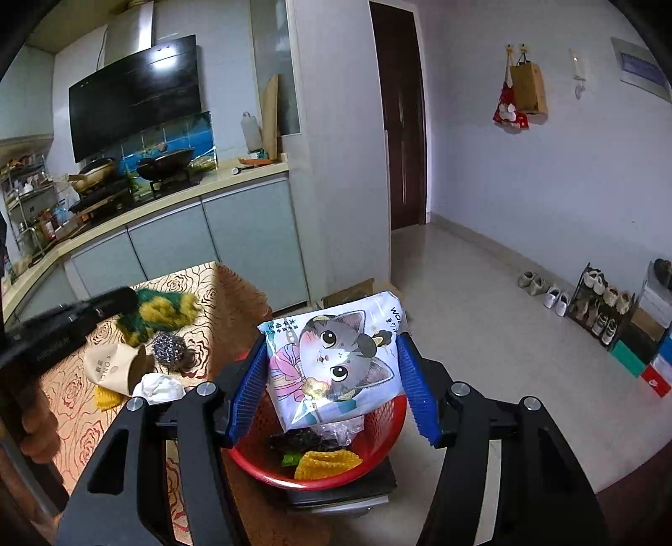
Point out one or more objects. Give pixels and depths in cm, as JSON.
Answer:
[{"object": "cat-print packet", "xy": [336, 360], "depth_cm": 10.7}, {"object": "red basket", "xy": [386, 435], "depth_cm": 21.0}]

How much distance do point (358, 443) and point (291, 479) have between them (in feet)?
0.483

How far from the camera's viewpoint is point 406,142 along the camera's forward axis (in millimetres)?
1863

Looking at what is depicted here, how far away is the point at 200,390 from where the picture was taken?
0.230 ft

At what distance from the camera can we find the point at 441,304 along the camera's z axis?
4.390 feet

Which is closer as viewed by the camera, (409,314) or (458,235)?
(409,314)

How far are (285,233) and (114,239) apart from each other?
2.643ft

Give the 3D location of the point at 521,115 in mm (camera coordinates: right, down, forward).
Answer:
(1157, -988, 1036)

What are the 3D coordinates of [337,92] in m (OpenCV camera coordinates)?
(0.012, -0.613, 0.706)

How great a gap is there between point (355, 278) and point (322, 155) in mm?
539

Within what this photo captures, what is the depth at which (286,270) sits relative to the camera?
126.3 cm

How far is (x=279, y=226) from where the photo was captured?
1137mm

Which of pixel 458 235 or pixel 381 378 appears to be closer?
pixel 381 378

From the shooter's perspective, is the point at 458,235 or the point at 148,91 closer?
the point at 148,91

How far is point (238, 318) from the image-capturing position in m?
0.573

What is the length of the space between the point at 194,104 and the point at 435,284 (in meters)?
1.755

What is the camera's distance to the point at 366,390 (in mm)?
100

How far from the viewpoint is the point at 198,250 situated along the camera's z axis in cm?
101.4
